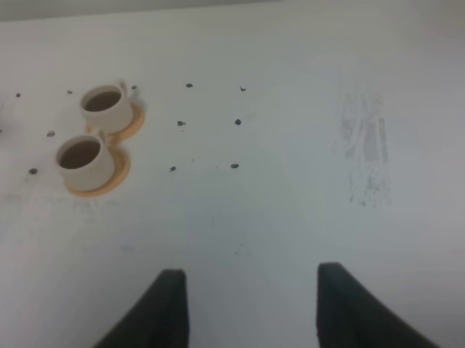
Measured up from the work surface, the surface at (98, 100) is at 34 mm.
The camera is 355 mm above the work surface.
